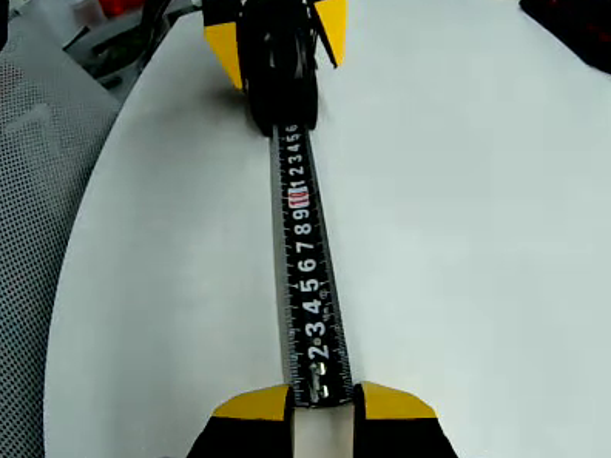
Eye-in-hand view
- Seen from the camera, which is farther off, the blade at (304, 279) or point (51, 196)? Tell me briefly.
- Point (51, 196) is further.
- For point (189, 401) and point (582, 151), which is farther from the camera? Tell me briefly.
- point (582, 151)
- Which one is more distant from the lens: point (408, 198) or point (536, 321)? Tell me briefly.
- It's point (408, 198).
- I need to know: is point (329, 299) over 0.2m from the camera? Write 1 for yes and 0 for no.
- 0
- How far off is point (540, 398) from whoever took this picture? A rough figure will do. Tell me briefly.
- The camera is 0.11m from point (540, 398).
